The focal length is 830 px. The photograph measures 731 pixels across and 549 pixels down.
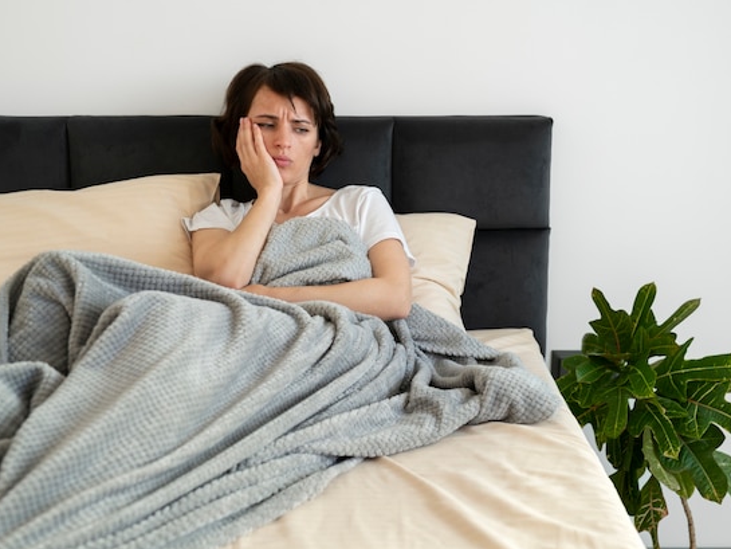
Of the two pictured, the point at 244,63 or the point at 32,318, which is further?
the point at 244,63

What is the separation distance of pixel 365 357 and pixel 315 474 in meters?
0.29

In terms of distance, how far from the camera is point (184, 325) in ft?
4.25

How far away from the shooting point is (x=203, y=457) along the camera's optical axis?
1181 mm

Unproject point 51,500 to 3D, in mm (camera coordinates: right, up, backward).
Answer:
(-383, -275, -1024)

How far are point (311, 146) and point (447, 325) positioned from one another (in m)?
0.55

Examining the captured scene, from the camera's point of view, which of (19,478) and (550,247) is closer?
(19,478)

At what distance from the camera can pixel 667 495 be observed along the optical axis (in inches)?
91.7

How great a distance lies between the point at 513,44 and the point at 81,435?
60.5 inches

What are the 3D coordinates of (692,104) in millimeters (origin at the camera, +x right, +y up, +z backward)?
(860, 448, -2168)

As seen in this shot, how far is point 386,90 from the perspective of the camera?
2177 mm

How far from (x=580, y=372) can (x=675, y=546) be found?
0.90 metres

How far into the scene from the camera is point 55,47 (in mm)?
2143

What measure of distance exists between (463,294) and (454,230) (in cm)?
20

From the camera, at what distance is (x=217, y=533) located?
1.08 meters

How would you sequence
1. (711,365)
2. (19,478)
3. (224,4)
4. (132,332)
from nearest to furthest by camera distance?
(19,478)
(132,332)
(711,365)
(224,4)

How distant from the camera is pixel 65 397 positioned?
1146mm

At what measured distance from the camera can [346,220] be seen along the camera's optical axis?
6.12 feet

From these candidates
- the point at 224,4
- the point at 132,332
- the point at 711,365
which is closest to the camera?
the point at 132,332

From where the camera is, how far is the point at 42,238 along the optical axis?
180 cm

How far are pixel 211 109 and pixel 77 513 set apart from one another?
1388 millimetres

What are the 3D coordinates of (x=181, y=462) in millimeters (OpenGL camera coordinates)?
(-248, -253, -1127)

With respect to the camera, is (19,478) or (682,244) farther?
(682,244)
